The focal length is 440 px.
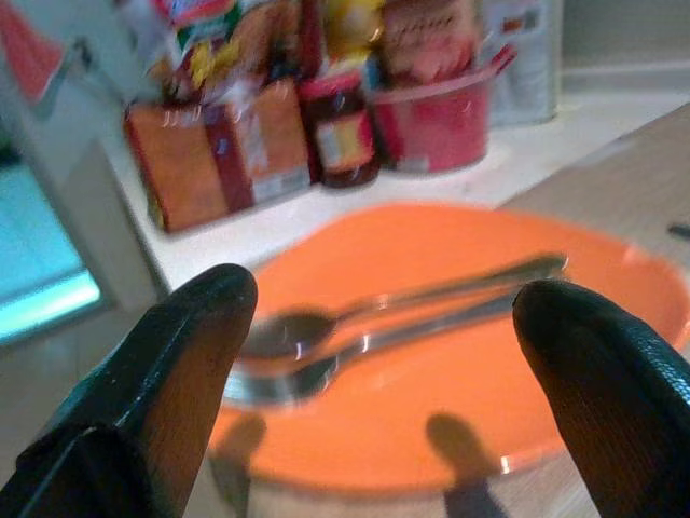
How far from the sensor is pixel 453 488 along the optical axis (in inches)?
5.78

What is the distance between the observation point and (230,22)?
39.8cm

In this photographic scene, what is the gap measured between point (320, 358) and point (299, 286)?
0.227 ft

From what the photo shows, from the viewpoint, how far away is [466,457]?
15.0 cm

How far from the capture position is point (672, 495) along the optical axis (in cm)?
5.8

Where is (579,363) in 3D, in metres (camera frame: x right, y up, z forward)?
(0.041, -0.018, 0.077)

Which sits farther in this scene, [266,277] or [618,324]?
[266,277]

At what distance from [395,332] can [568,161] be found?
0.28 m

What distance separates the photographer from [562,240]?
0.25m

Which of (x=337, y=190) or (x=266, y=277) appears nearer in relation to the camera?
(x=266, y=277)

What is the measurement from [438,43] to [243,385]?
1.167 ft

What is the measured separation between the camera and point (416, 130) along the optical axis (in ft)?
1.38

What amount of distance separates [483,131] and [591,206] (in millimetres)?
165

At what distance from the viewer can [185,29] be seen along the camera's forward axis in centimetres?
38.7

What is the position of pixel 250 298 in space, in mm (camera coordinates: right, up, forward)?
(-23, -9, 103)

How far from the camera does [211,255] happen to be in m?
0.38
